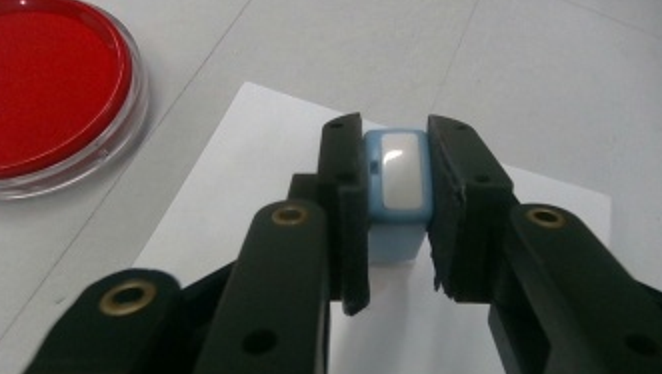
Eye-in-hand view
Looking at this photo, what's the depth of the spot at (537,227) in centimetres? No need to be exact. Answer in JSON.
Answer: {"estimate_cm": 7}
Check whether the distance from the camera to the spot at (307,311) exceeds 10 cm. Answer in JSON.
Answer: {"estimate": false}
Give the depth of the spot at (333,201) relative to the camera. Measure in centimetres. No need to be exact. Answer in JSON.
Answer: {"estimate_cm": 9}
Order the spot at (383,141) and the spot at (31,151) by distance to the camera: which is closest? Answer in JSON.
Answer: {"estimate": "spot at (383,141)"}
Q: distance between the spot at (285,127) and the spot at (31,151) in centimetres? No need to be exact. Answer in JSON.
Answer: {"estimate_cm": 8}
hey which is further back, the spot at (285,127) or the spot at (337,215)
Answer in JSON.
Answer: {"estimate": "spot at (285,127)"}
